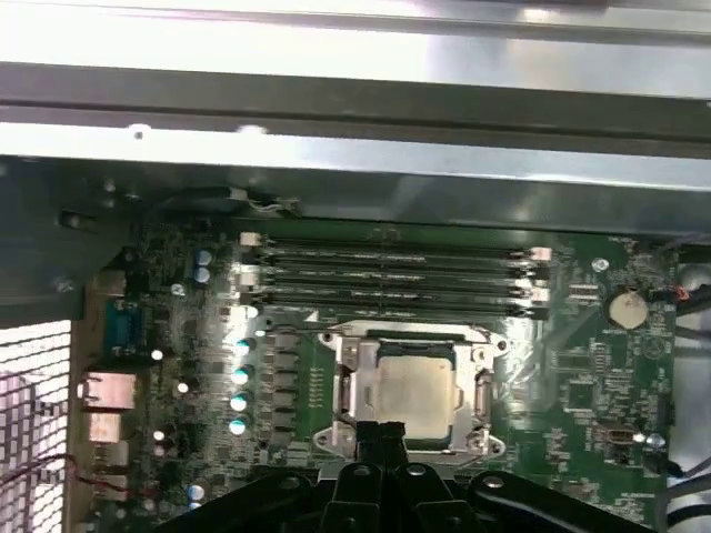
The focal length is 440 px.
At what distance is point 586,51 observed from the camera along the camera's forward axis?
0.865 feet

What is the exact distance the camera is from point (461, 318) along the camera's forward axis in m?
0.236

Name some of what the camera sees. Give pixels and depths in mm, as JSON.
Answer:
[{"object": "cpu", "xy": [413, 389], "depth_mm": 229}]

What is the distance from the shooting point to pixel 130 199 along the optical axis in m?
0.186

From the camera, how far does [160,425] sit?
0.235 m

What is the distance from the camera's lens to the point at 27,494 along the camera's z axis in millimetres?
178

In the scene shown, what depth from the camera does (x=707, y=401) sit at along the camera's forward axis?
0.826 feet

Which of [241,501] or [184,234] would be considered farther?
[184,234]

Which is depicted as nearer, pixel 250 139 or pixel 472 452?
pixel 250 139

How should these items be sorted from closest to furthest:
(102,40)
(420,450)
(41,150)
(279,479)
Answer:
1. (41,150)
2. (279,479)
3. (420,450)
4. (102,40)

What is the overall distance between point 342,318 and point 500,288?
86mm

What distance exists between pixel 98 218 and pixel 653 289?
273mm

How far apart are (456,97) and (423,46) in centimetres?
20.3

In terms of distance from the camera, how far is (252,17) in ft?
0.861

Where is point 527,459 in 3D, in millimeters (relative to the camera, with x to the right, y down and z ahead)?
(95, 102, 237)

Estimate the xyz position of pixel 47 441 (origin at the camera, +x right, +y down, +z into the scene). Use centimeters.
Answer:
(-13.2, 7.3, 18.8)

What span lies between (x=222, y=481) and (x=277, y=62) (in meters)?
0.241

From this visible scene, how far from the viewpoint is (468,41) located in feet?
0.865
